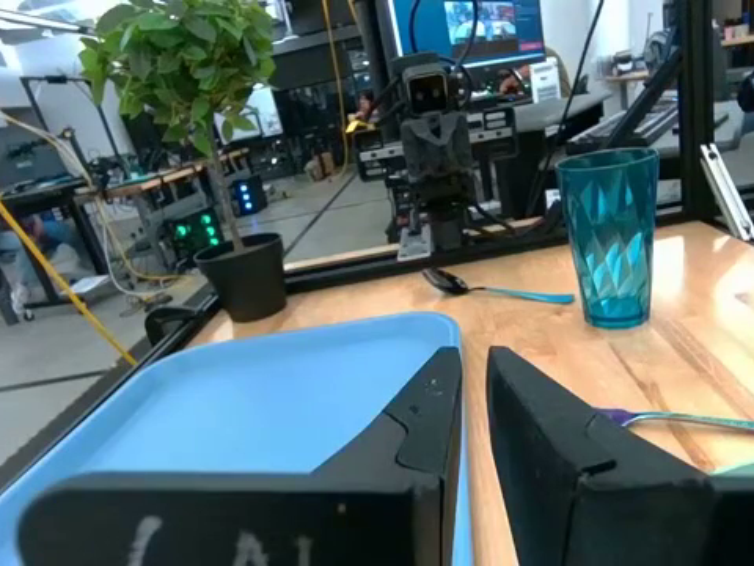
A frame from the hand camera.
Would pulling the cup to the left bring it closer to the centre of the photo?
A. yes
B. no
A.
Someone sees this photo directly on a screen. Which half, left or right, should they look at to find the cup?
A. right
B. left
A.
